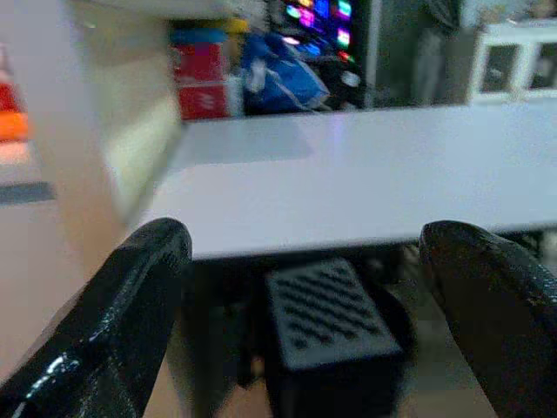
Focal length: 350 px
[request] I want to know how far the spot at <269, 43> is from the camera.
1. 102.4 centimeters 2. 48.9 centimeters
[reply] 1.
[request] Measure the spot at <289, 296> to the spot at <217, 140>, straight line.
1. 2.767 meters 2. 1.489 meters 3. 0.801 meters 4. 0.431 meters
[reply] 4.
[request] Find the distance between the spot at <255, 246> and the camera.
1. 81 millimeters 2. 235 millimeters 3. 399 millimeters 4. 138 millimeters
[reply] 3.
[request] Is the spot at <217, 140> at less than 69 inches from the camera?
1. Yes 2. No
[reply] 1.
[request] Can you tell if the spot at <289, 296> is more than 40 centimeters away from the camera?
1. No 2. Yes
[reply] 2.
